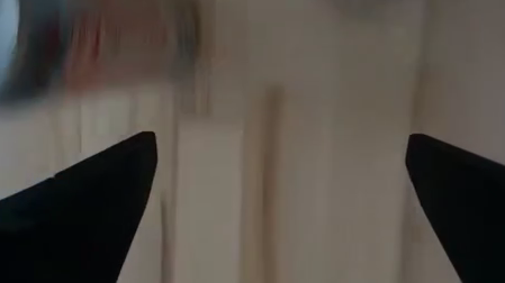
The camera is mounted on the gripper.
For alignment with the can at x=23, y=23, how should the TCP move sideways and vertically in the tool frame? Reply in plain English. You'd go 0.076 meters left and 0.038 meters up.
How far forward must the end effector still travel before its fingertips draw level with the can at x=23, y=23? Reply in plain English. About 0.007 meters.
